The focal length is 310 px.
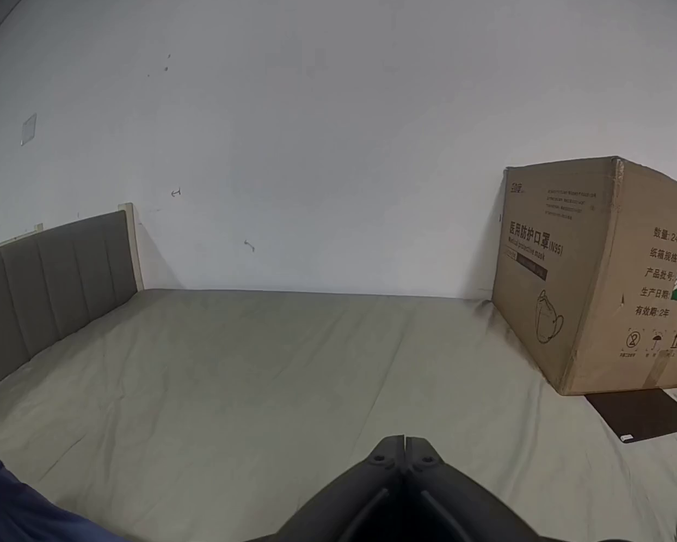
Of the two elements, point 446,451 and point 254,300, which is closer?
point 446,451

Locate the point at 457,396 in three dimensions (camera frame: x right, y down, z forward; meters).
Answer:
(0.224, 0.241, 0.528)

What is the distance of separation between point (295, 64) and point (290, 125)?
0.237 metres

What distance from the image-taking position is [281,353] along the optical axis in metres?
0.717

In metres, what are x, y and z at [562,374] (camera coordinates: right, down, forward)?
(0.465, 0.210, 0.502)

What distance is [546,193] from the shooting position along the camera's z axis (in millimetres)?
649

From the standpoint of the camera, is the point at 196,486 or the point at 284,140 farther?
the point at 284,140

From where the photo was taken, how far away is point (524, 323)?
74.4 cm

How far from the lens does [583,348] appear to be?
462 millimetres

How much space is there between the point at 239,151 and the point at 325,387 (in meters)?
0.917

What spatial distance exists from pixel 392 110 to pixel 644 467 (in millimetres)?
1179

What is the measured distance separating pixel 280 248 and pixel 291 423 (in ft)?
2.537

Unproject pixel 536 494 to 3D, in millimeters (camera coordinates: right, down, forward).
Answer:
(260, 306, 285)

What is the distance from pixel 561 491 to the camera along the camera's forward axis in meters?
0.276

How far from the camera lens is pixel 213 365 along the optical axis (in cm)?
66.6

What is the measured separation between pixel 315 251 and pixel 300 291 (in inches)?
6.24

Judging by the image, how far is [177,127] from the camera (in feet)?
3.625

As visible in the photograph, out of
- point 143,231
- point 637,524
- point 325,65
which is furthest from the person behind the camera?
point 143,231

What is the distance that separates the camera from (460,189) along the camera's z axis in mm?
1008

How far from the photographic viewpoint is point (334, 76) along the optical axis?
38.36 inches

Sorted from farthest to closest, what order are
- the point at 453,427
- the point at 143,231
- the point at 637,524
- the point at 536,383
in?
the point at 143,231, the point at 536,383, the point at 453,427, the point at 637,524

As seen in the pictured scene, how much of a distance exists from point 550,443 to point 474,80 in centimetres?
110.7

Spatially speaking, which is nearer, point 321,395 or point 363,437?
point 363,437
